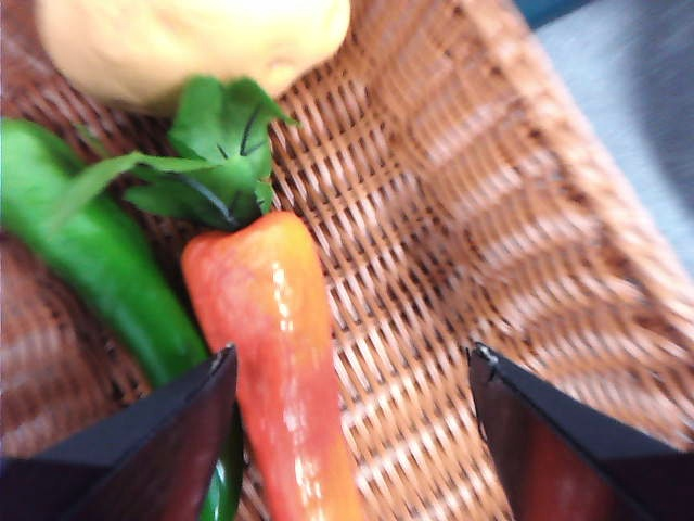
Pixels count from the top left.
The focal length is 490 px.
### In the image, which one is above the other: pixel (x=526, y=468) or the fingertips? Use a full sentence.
In the image, the fingertips are above pixel (x=526, y=468).

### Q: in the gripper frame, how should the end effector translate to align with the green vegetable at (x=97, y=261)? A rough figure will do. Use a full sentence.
To center the green vegetable at (x=97, y=261) on the tool axis, the gripper moves 78 millimetres to the left and 19 millimetres up.

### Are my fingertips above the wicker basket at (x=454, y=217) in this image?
No.

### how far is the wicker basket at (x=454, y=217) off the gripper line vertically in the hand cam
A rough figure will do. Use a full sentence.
In the end effector frame, the vertical misalignment between the approach axis and the wicker basket at (x=454, y=217) is 22 millimetres up.

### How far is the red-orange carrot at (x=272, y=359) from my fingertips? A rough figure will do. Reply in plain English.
Straight-line range from the fingertips to the red-orange carrot at (x=272, y=359): 27 millimetres.

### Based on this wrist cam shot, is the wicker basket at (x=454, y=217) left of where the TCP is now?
no

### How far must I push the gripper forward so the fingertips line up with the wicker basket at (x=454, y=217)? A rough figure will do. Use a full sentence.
In the pointing direction, the distance still to close between the jaws and the wicker basket at (x=454, y=217) is 66 millimetres.

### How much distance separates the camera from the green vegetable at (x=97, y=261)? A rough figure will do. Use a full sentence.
The distance between the lens and the green vegetable at (x=97, y=261) is 149 millimetres.

